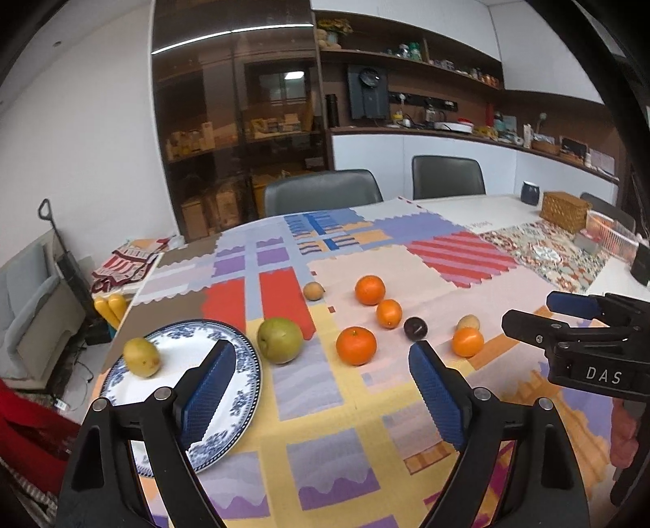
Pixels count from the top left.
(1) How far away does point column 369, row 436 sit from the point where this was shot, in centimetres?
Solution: 17.3 cm.
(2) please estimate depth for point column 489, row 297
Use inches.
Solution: 11.9 in.
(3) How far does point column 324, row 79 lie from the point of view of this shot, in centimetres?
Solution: 119.3 cm.
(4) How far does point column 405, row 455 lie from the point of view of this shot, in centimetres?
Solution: 15.3 cm.
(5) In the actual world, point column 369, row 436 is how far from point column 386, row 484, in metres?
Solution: 0.047 m.
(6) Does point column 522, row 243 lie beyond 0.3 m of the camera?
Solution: Yes.
